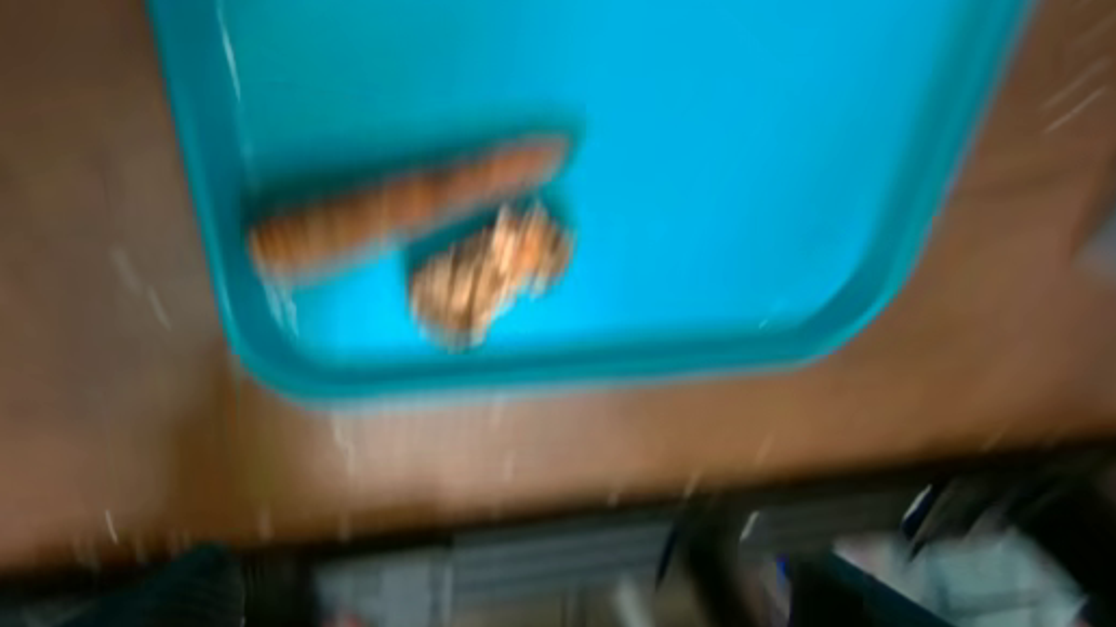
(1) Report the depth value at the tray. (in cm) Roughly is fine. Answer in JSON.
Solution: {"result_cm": 27}
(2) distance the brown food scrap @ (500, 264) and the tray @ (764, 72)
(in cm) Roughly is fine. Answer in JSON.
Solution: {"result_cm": 13}
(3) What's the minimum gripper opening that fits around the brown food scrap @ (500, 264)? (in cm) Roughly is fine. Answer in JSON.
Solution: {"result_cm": 3}
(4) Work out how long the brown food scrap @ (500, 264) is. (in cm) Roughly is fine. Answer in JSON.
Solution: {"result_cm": 6}
